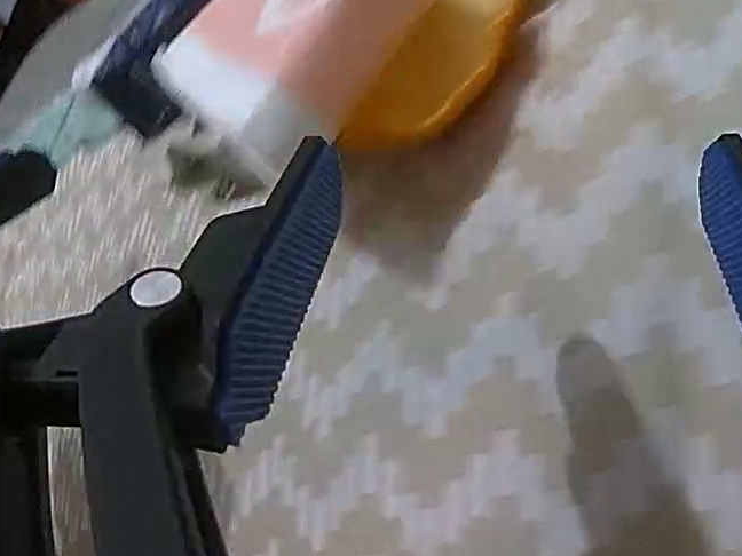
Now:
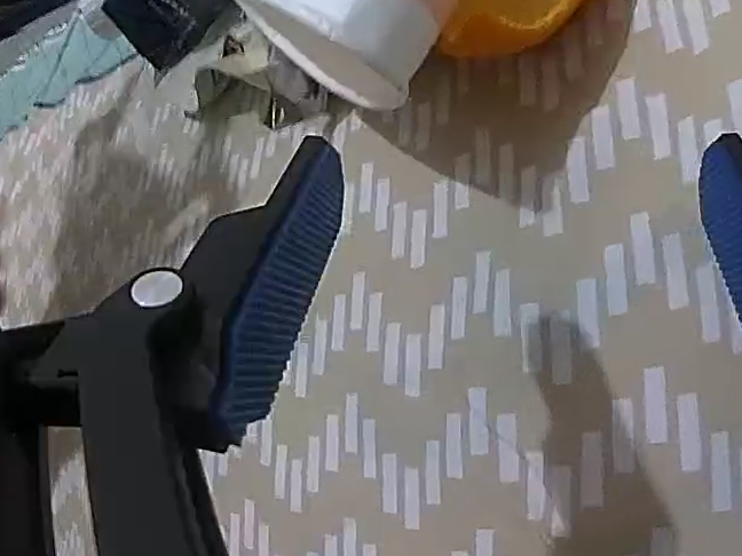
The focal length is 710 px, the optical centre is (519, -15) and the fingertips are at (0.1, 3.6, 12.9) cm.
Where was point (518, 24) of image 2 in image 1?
[401, 127]
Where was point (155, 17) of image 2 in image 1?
[136, 96]
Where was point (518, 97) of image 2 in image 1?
[422, 181]
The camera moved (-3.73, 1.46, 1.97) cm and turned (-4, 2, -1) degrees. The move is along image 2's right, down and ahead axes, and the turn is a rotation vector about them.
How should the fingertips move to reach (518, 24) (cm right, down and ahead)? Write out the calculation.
Match in image 1: (401, 127)
Lens distortion: small
Without the rotation = (401, 127) rotated by (4, -2, 1) degrees = (375, 75)
Disparity in x = 375 − 518 = -143 px
Pixels from centre = 375 − 519 = -144 px
Depth = (focal length × move right − pixels from centre × move ahead) / disparity = (710 × (-3.73) − (-144) × 1.97) / (-143) = (-2648.3 − (-283.68)) / (-143) = -2364.62 / (-143) = 16.5 cm
Right of the camera = (x − centre x) × depth / focal length = (518 − 519) × 16.5 / 710 = 0.0 cm
Down from the camera = (y − centre y) × depth / focal length = (24 − (-15)) × 16.5 / 710 = 0.9 cm
Offset = (right, down, depth) − fingertips = (0.0, 0.9, 16.5) − (0.1, 3.6, 12.9) = (-0.1, -2.7, 3.6) cm
If I closed now, would that point be between the fingertips? no
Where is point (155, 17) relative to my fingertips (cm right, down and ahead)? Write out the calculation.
Match in image 1: (136, 96)
Lens distortion: too large to triangulate
Depth ≈ 29.0 cm
Right of the camera ≈ -16.5 cm
Down from the camera ≈ 1.5 cm
Offset = (right, down, depth) − fingertips = (-16.5, 1.5, 29.0) − (0.1, 3.6, 12.9) = (-16.6, -2.1, 16.1) cm
If I closed now, would that point be between the fingertips? no
